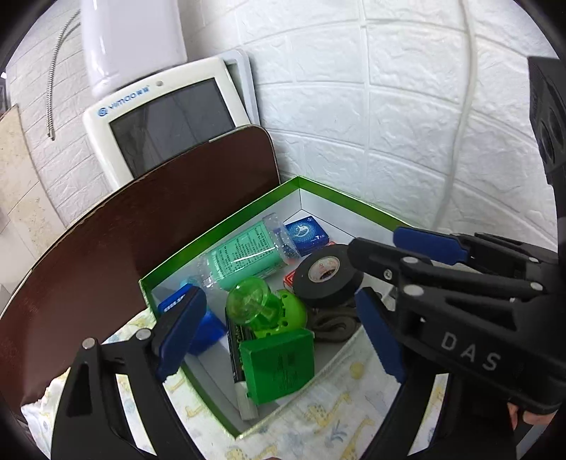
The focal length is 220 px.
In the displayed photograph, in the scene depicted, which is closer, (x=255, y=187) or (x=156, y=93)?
(x=156, y=93)

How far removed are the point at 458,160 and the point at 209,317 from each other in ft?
0.957

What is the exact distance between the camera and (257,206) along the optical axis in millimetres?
302

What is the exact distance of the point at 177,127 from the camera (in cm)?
22.9

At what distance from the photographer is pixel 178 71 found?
0.660 feet

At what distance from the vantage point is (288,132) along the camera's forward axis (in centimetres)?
29.5

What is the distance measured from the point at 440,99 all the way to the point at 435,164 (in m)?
0.068

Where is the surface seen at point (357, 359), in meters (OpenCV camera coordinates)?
(0.078, 0.137, 0.193)

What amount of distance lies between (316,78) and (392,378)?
347 millimetres

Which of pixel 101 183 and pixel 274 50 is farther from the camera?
pixel 274 50

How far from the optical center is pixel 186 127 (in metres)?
0.238

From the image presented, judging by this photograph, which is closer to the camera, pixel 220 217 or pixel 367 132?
pixel 367 132

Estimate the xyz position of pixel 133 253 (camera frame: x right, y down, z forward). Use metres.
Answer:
(-0.171, 0.025, 0.202)

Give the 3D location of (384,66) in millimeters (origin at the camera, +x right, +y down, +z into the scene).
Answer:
(98, -161, 148)

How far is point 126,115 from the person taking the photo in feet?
0.581

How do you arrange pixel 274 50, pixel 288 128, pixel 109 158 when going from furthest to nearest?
1. pixel 288 128
2. pixel 274 50
3. pixel 109 158

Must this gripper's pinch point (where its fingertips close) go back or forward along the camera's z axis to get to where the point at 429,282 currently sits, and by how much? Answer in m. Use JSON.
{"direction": "back", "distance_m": 0.054}

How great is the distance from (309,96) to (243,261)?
213 mm

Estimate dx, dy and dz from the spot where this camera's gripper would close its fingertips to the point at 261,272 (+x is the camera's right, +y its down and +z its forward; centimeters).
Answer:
(-2.3, 0.9, 9.5)

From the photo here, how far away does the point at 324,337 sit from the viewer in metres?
0.202

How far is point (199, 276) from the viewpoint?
10.67 inches

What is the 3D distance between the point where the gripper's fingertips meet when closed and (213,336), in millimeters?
132

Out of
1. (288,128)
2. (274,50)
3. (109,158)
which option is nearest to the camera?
(109,158)

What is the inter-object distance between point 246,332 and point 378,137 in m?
0.247

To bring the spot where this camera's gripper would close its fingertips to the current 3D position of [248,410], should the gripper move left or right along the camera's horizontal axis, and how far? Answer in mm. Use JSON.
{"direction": "left", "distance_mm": 33}

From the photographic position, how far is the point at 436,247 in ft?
0.374
